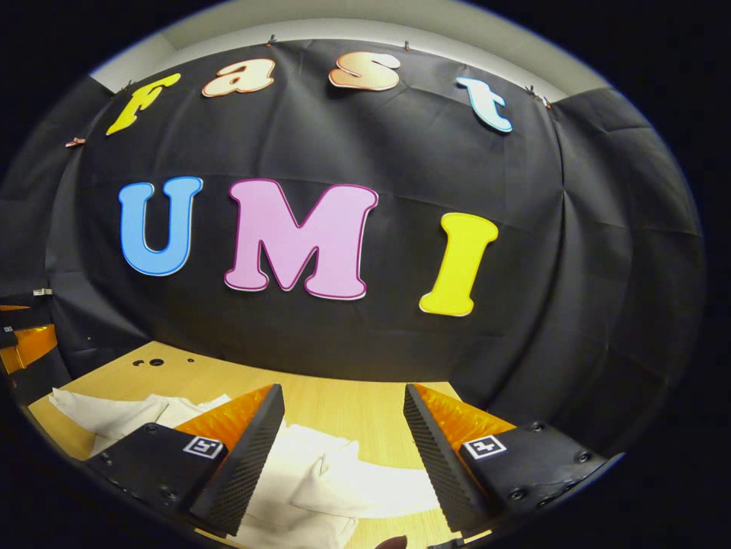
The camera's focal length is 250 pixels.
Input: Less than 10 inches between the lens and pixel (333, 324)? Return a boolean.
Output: false
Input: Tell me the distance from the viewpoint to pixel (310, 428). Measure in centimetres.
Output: 42.9 centimetres
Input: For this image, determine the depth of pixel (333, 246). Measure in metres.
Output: 0.576 metres
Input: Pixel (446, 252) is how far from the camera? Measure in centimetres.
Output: 62.5 centimetres
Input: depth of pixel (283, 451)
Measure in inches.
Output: 13.3 inches
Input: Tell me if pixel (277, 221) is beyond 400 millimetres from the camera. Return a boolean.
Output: true
